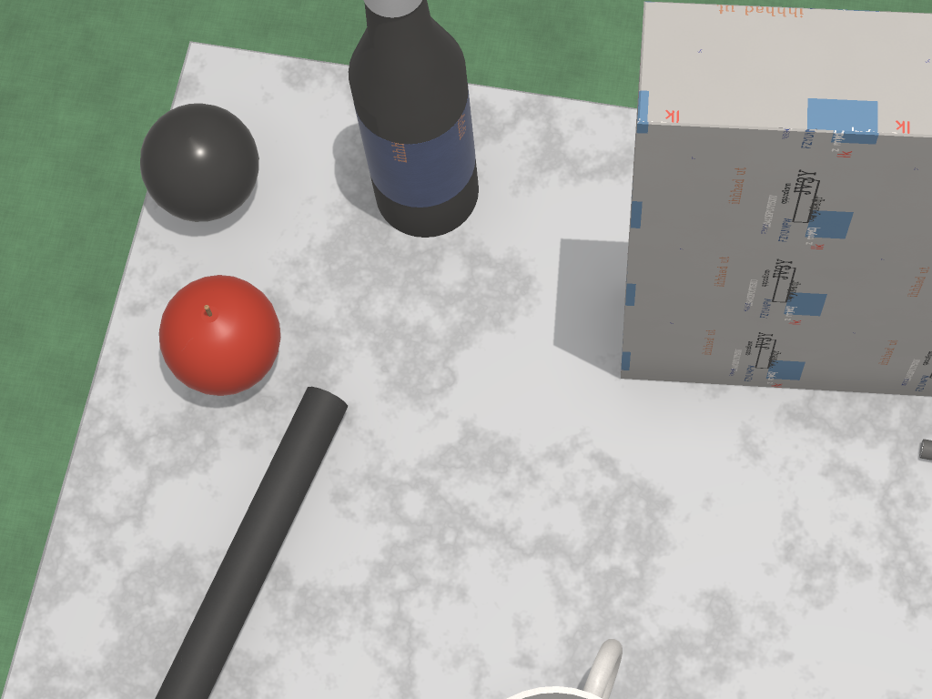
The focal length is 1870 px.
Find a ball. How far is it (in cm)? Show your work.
Position in the image: (199, 162)
Endpoints: (173, 109), (225, 215)
Size in pixels = √((225 − 173)² + (215 − 109)²) = 118 px
Real size ≈ 6.5 cm
Depth = focal length × real size / size in pixels = 1870 × 6.5 / 118 = 103.0 cm
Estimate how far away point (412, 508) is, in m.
1.013
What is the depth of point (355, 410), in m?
1.035
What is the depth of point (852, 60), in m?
0.760
